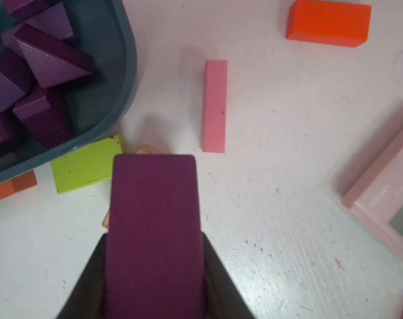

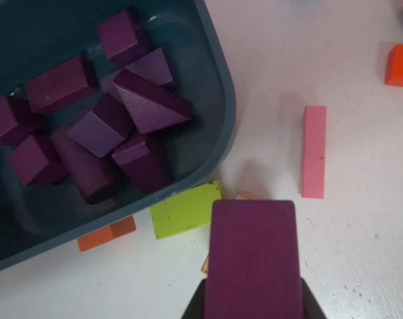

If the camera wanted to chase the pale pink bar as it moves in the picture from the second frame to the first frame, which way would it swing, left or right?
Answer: Left
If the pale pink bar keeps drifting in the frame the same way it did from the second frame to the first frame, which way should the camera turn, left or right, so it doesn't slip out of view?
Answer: Left
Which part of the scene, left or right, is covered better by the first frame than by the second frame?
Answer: Right
